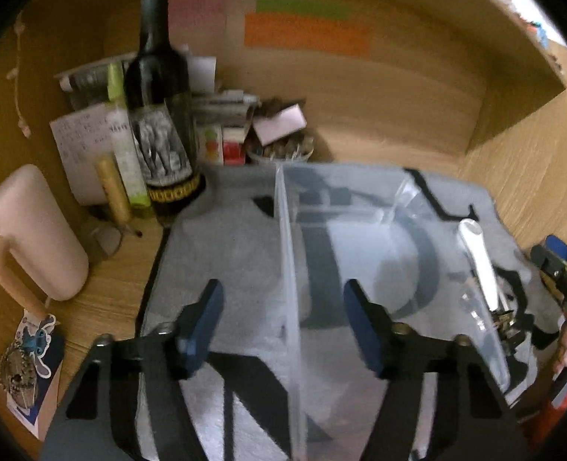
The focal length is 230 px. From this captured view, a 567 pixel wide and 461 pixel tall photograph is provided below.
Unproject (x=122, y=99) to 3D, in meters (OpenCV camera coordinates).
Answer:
(-0.175, -0.141, 0.171)

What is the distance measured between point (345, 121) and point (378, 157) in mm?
110

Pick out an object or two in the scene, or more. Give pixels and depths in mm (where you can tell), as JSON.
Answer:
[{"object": "dark wine bottle", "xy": [158, 108], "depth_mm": 163}, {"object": "desk", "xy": [111, 282], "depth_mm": 206}, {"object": "pink mug", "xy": [34, 234]}]

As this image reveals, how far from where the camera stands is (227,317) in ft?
0.622

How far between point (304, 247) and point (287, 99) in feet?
0.845

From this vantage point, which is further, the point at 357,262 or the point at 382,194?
the point at 382,194

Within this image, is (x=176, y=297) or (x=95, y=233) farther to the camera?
(x=95, y=233)

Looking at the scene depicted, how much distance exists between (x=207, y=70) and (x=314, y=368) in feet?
1.036

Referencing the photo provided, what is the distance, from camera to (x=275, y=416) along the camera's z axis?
0.130 meters

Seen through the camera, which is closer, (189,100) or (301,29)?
(189,100)

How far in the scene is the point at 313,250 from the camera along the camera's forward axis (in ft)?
0.824

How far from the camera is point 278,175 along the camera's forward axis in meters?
0.222

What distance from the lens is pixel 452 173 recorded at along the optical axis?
17.92 inches

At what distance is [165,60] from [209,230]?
192mm

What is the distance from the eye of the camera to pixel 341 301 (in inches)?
8.22

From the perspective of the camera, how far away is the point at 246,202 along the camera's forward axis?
0.292 m

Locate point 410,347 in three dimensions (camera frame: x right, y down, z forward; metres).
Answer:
(0.044, 0.041, 0.062)

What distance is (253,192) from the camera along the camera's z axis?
1.001 feet
